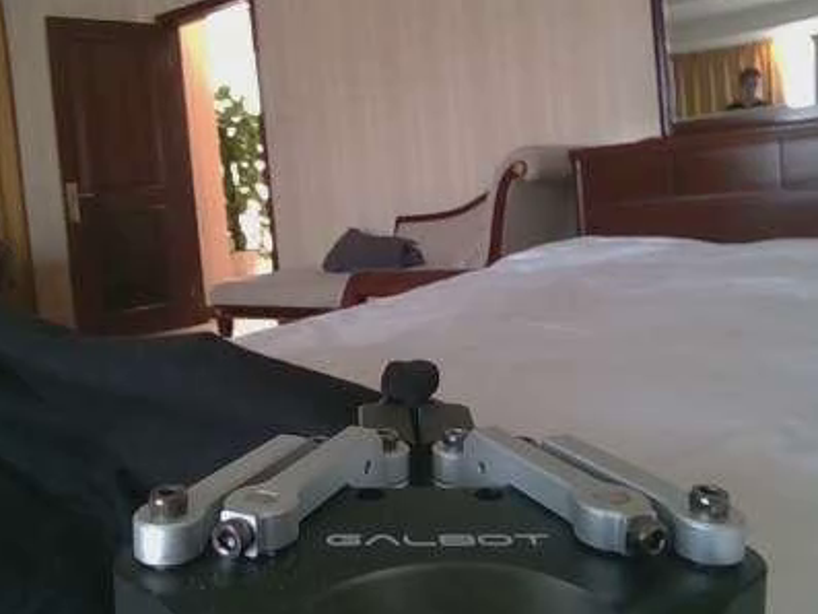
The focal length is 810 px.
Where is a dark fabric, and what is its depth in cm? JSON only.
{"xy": [359, 252], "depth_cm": 403.7}
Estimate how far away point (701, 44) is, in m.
3.239
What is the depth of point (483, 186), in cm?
394.4
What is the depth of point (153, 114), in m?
5.260
